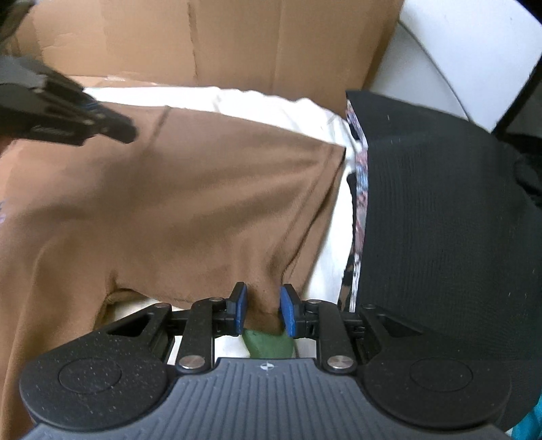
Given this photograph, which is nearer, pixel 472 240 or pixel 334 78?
pixel 472 240

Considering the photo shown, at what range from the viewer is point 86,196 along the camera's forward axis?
0.623 feet

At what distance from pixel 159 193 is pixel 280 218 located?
4.18 inches

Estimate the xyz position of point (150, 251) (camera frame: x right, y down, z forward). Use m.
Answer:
(-0.091, 0.015, 0.176)

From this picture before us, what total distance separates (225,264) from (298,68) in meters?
0.244

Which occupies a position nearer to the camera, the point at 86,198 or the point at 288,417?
the point at 288,417

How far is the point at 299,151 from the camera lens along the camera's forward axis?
0.231 meters

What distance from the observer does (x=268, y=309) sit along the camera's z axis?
15.7 centimetres

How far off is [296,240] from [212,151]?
0.116m

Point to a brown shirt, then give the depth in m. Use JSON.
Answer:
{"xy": [189, 203], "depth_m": 0.199}

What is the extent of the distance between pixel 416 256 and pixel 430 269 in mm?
11

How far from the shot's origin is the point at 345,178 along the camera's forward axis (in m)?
0.226

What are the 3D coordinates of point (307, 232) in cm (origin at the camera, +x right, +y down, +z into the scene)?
(2.9, 0.1, 20.0)

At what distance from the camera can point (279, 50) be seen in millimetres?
243

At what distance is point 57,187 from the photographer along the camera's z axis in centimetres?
18.9

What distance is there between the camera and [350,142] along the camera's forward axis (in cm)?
25.0

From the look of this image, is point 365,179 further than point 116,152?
No

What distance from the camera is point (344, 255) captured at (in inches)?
7.82
